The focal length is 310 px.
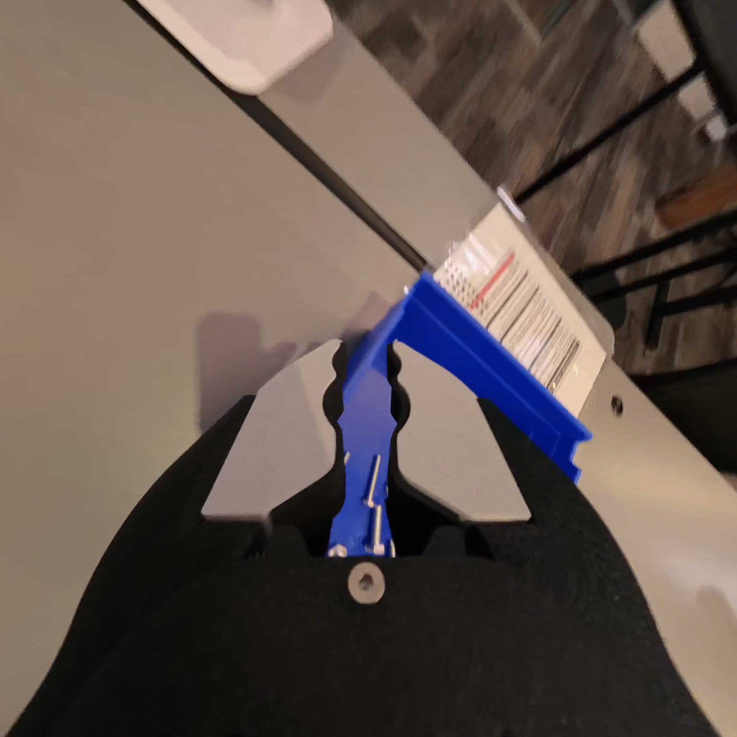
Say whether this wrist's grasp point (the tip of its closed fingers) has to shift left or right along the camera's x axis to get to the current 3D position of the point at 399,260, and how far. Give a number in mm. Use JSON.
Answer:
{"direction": "right", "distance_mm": 35}

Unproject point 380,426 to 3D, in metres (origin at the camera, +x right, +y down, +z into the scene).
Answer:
(0.012, 0.056, 0.301)

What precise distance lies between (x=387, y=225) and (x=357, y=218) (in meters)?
0.04

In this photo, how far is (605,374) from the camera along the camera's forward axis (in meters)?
0.53

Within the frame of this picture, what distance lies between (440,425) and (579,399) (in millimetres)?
445

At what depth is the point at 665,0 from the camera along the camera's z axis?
222.2 cm

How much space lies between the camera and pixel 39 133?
222 mm

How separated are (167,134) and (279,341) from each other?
192 mm

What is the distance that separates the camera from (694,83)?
2.46 metres

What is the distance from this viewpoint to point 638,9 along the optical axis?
95.67 inches

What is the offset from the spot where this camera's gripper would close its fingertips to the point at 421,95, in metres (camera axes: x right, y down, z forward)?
(0.237, -1.208, 1.234)

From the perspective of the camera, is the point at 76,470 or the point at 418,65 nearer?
the point at 76,470

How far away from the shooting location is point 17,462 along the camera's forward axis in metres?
0.20

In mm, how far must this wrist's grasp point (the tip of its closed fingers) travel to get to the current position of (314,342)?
155

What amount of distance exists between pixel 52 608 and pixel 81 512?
0.187 ft

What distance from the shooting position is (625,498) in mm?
494

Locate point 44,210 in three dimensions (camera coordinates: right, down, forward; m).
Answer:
(-0.229, -0.112, 0.219)

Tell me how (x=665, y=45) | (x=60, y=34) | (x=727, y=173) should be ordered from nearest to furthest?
(x=60, y=34), (x=727, y=173), (x=665, y=45)

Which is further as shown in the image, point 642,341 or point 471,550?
point 642,341

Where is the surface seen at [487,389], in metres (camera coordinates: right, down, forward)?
(0.113, 0.020, 0.295)

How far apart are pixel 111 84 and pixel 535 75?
2.41m

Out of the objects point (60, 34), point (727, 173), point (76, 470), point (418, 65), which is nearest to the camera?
point (76, 470)

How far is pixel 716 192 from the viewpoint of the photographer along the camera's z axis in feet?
6.25

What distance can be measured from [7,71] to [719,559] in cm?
114.9

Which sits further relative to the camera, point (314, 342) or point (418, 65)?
point (418, 65)

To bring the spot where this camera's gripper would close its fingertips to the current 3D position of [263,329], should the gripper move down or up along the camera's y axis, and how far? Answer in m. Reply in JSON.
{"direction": "up", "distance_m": 0.024}

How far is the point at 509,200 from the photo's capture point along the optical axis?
1.369ft
